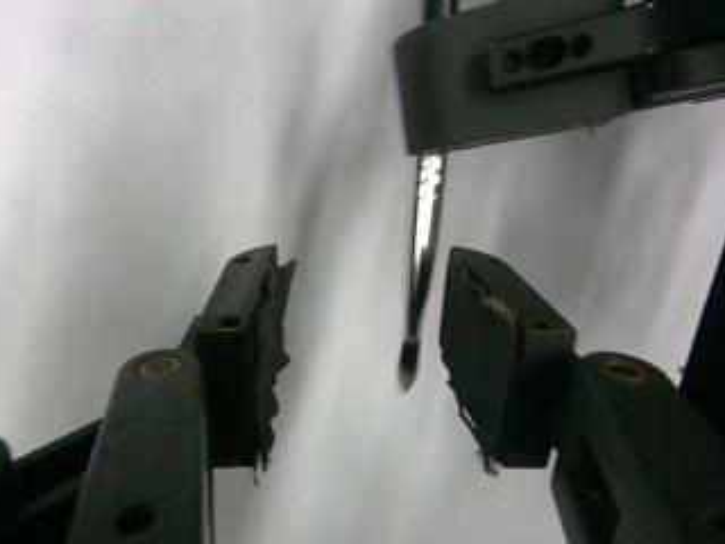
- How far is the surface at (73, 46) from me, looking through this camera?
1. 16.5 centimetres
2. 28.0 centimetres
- 1. 16.5 centimetres
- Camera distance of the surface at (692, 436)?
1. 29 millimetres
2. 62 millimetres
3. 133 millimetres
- 2. 62 millimetres
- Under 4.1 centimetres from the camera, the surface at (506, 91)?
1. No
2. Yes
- 1. No
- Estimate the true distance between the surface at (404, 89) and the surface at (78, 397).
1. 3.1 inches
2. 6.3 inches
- 2. 6.3 inches
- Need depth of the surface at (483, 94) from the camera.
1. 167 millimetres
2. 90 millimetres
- 2. 90 millimetres
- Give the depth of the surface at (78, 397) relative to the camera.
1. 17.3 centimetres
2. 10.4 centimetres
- 1. 17.3 centimetres
